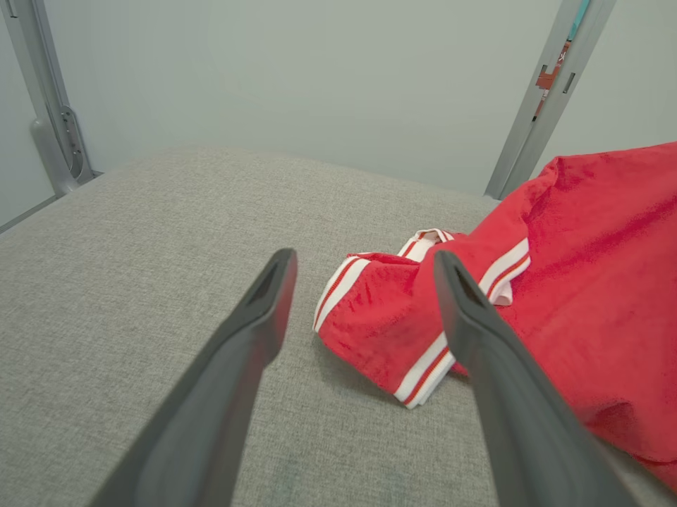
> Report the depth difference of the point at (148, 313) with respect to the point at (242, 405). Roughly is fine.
about 6 in
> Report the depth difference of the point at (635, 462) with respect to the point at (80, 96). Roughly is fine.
about -24 in
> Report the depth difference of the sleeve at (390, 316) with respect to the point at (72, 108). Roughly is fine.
about -25 in
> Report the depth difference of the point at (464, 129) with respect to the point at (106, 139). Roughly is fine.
about -7 in
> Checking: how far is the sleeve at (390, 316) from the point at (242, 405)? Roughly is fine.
about 5 in
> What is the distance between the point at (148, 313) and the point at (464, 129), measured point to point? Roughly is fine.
about 25 in
